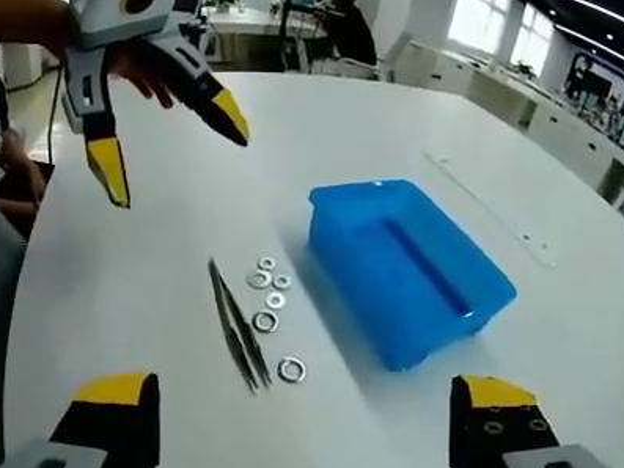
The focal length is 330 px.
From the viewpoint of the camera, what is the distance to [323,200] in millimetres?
281

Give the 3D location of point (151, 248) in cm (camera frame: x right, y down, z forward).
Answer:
(-14.2, 1.3, 27.2)

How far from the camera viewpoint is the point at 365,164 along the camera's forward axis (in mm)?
466

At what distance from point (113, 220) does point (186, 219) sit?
76 mm

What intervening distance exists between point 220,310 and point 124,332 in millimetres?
75

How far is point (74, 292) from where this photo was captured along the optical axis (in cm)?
21.7

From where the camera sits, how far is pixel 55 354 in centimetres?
17.3

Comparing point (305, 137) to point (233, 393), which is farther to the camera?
point (305, 137)

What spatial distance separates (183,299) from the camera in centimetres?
24.0

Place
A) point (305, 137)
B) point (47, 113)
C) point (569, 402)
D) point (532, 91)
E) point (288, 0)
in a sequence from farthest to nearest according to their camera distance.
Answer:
point (532, 91) → point (47, 113) → point (288, 0) → point (305, 137) → point (569, 402)

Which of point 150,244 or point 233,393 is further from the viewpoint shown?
point 150,244

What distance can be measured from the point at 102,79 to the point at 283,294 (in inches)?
8.59

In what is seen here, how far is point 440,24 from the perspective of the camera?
141.94 inches

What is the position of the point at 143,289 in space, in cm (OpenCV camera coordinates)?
(-13.3, 4.4, 23.8)

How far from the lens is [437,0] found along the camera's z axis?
11.066ft

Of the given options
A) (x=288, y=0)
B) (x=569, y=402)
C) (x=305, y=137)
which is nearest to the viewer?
(x=569, y=402)

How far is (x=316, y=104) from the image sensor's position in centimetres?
63.8

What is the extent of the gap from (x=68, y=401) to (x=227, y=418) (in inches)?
4.29

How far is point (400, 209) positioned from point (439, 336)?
0.592 ft

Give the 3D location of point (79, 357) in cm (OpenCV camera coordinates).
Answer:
(-16.2, 8.6, 17.9)

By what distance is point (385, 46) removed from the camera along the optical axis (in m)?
3.732

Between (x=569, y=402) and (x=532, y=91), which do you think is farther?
(x=532, y=91)

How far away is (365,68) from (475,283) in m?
2.445
